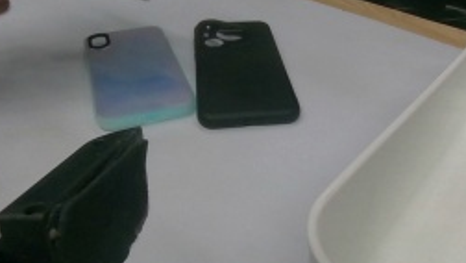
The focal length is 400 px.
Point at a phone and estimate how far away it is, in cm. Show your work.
Pixel: (246, 97)
Edge pixels: (197, 74), (286, 71)
Apparent span = sqrt((286 - 197)**2 + (74 - 71)**2) = 89 px
Actual span ~ 7.4 cm
Distance = focal length * actual span / apparent span = 400 * 7.4 / 89 = 33.3 cm
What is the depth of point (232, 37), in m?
0.387
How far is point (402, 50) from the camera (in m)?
0.403
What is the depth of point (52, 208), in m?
0.063
